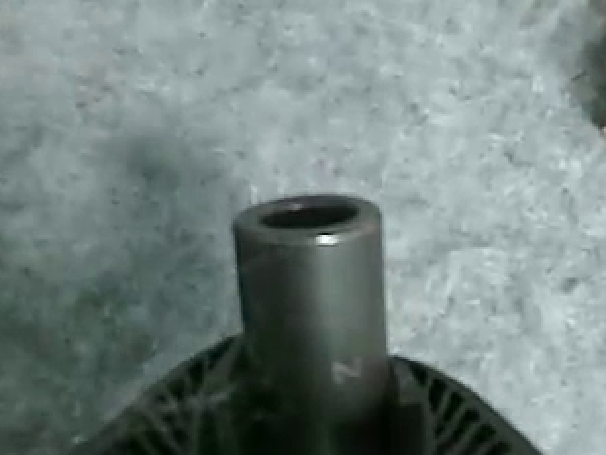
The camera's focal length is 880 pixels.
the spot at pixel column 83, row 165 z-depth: 0.164 meters.
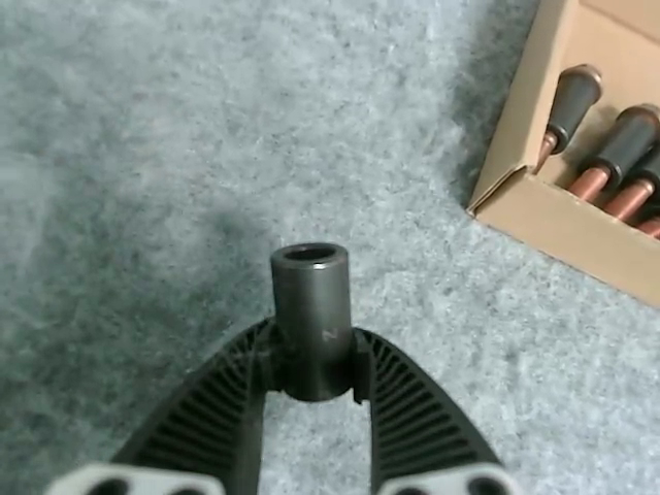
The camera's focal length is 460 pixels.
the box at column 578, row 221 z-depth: 0.164 meters.
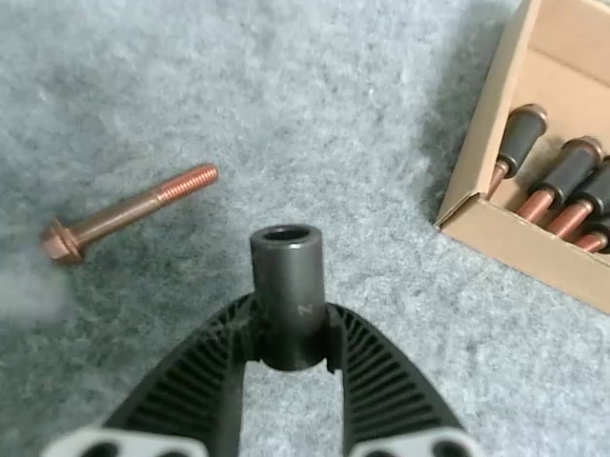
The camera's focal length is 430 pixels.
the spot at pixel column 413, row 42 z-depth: 0.255 meters.
